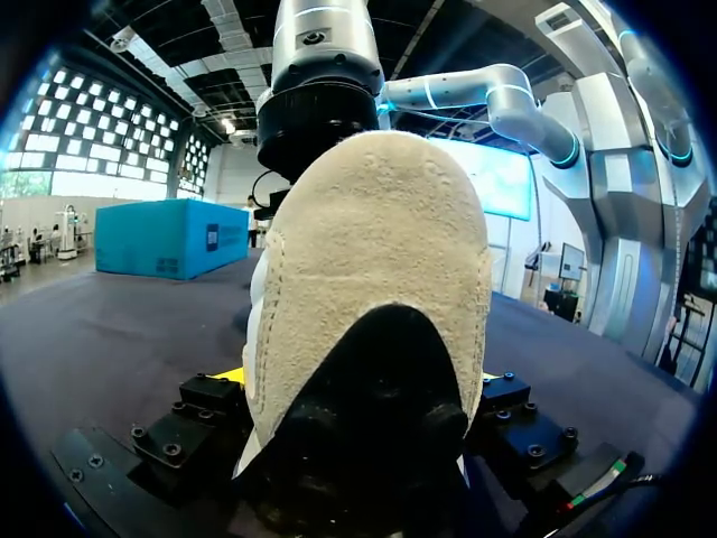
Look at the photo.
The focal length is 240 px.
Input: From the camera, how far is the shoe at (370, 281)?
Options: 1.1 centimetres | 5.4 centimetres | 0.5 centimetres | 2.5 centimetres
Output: 5.4 centimetres
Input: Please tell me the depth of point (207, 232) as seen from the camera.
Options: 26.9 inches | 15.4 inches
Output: 15.4 inches
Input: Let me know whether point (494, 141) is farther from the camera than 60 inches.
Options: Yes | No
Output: Yes
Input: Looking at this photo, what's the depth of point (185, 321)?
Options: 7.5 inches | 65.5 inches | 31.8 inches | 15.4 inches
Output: 7.5 inches
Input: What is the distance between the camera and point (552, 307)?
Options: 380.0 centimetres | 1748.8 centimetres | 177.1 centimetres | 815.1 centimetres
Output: 177.1 centimetres
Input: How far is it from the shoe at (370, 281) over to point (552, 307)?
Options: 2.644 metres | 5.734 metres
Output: 2.644 metres
